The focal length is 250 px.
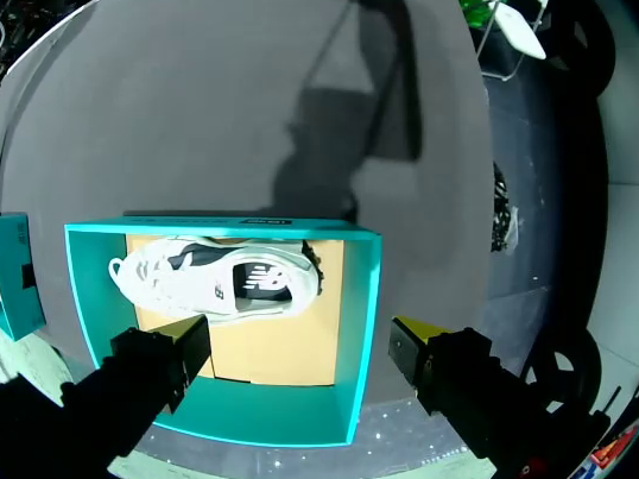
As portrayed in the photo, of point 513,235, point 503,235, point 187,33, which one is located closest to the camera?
point 187,33

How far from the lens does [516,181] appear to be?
3.810ft

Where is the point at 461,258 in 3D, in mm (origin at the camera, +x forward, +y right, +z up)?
(386, 246, -35)

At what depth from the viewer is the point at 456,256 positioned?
38.4 cm

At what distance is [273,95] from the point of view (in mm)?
323

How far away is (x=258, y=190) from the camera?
1.123 feet

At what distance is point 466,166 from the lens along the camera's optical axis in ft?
1.192

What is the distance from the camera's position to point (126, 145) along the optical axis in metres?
0.310

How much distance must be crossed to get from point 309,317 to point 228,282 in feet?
0.534

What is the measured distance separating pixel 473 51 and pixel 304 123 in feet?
1.315

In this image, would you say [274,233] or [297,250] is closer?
[274,233]

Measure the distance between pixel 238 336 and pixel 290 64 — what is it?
43.5cm

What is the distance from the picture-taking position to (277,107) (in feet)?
1.070

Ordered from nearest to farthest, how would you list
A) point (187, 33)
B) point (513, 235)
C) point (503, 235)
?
1. point (187, 33)
2. point (503, 235)
3. point (513, 235)

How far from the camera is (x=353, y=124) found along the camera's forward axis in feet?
1.112

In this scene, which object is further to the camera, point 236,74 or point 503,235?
point 503,235

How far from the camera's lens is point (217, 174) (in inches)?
13.12

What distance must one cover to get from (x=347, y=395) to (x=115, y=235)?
419mm

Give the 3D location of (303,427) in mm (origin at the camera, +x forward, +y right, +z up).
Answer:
(292, -20, -275)

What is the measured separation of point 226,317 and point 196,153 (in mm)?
238

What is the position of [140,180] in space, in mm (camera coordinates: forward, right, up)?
(322, -287, 93)

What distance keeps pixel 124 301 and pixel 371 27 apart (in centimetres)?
62.9

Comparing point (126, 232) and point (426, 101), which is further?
point (426, 101)
